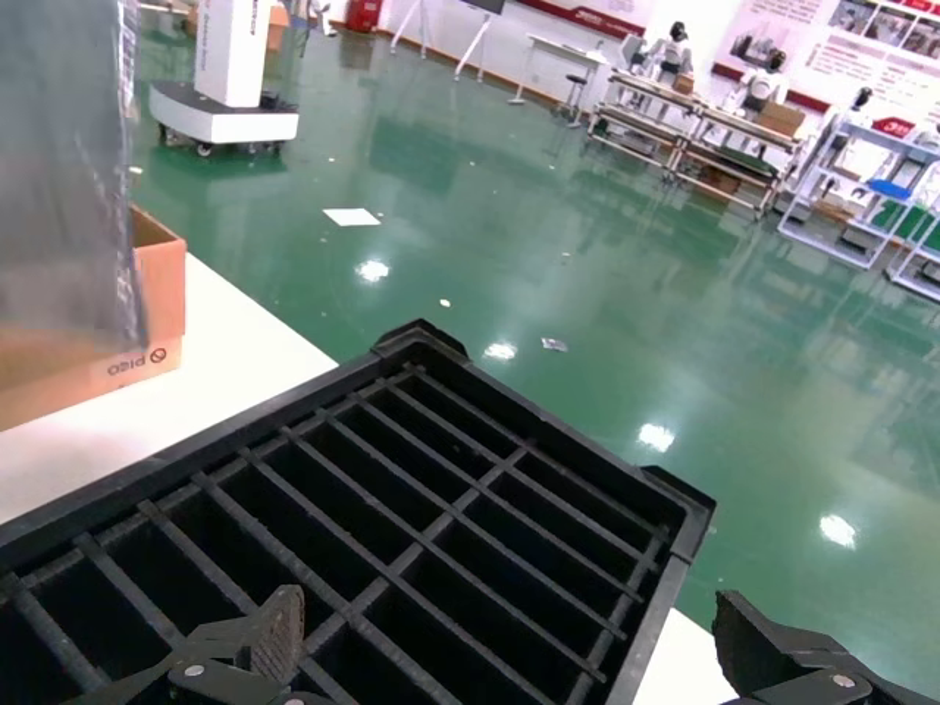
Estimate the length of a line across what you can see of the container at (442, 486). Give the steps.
True size: about 47.8 cm
Opposite edges: (31, 512), (713, 512)
Size in pixels = 713 - 31 = 682 px
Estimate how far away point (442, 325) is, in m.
2.31
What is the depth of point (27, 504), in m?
0.48
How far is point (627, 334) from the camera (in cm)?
276.2
